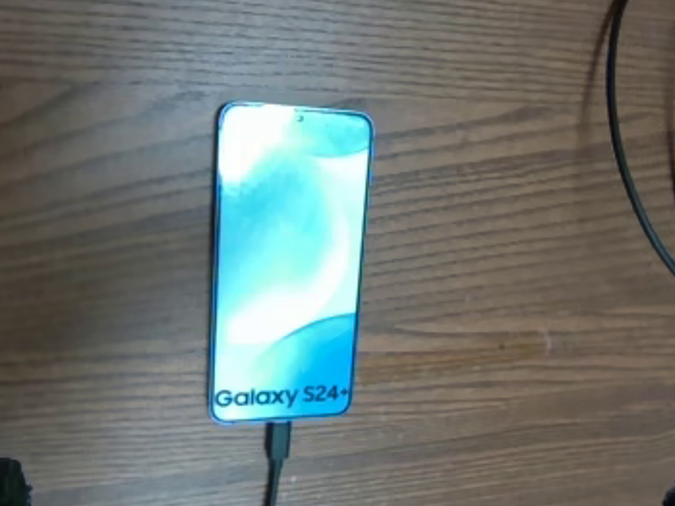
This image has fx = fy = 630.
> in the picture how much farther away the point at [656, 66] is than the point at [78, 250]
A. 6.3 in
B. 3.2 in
B
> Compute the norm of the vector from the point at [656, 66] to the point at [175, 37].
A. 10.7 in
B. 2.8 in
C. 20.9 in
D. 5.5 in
A
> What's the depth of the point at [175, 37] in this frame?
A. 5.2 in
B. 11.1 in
B
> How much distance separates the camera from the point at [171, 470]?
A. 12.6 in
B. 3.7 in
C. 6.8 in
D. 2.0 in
A
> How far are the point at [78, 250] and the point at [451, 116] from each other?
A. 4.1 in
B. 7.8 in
B
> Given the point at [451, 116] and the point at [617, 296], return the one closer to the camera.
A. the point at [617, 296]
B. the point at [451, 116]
B
